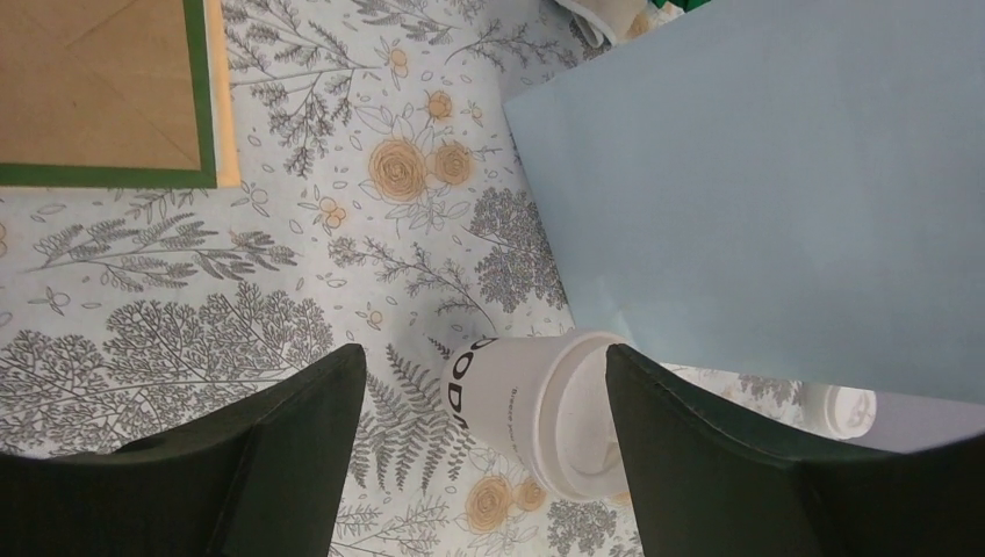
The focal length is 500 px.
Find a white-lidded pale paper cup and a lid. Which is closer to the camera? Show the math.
White-lidded pale paper cup: pixel (524, 393), depth ~ 24.7 cm
Lid: pixel (849, 405), depth ~ 63.6 cm
Compare the depths: 24.7 < 63.6
Answer: white-lidded pale paper cup
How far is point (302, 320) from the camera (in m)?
0.279
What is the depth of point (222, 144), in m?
0.251
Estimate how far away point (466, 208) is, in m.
0.344
